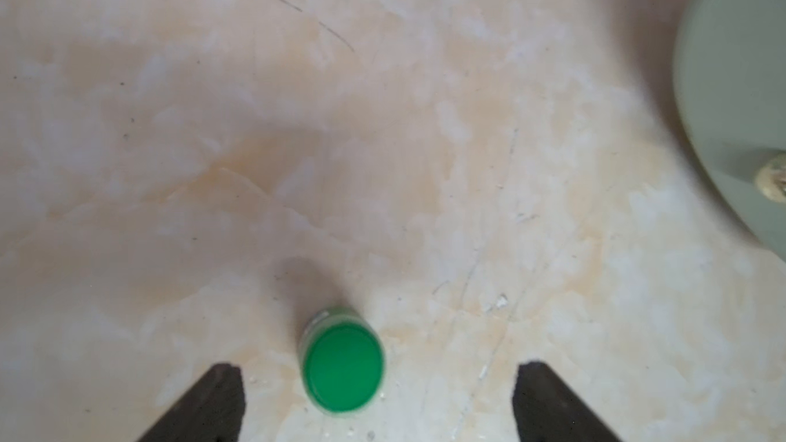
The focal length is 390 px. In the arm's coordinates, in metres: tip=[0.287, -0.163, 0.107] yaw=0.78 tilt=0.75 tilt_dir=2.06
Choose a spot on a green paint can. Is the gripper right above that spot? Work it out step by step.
Green paint can: pixel (340, 345)
Spot straight below the gripper: (335, 343)
Offset right in the image ≈ 0.002 m
Offset up in the image ≈ -0.001 m
Image right, in the arm's axes = (cos(yaw), sin(yaw)) = (cos(0.78), sin(0.78)) = (0.711, 0.703)
Image up, in the arm's axes = (-sin(yaw), cos(yaw)) = (-0.703, 0.711)
Move = offset right * image right + offset up * image up = 0.002 * (0.711, 0.703) + (-0.001) * (-0.703, 0.711) = (0.002, 0.001) m
Target = tip + move = (0.287, -0.163) + (0.002, 0.001) = (0.289, -0.162) m
Length of the move = sqrt(0.002^2 + 0.001^2) = 0.002 m
Lined up (within 0.02 m)? 0.002 < 0.02, so yes
